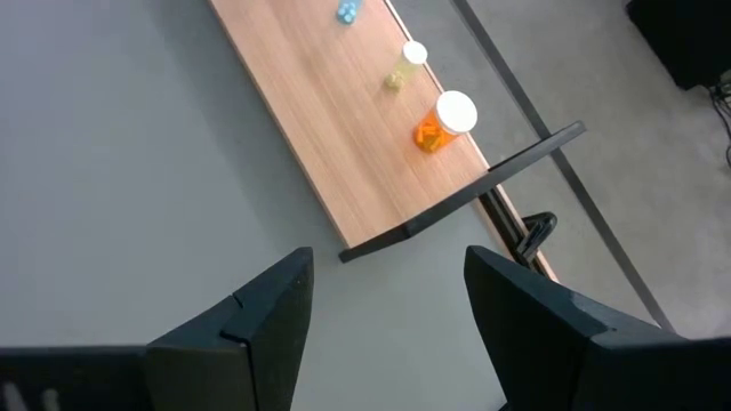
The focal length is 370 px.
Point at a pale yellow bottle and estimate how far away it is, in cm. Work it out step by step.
Position in the image: (412, 58)
Edges: (395, 89), (419, 43)
Span in pixels = sqrt((419 - 395)^2 + (89 - 43)^2) = 52 px
True span ≈ 5.7 cm
Distance from the camera = focal length * true span / span in pixels = 370 * 5.7 / 52 = 40.6 cm
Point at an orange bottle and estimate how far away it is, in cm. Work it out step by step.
Position in the image: (450, 120)
Edges: (427, 151), (467, 96)
Span in pixels = sqrt((467 - 427)^2 + (151 - 96)^2) = 68 px
True span ≈ 7.2 cm
Distance from the camera = focal length * true span / span in pixels = 370 * 7.2 / 68 = 39.2 cm
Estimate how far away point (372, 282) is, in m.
0.411
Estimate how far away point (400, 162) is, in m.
0.408
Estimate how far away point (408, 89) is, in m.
0.434
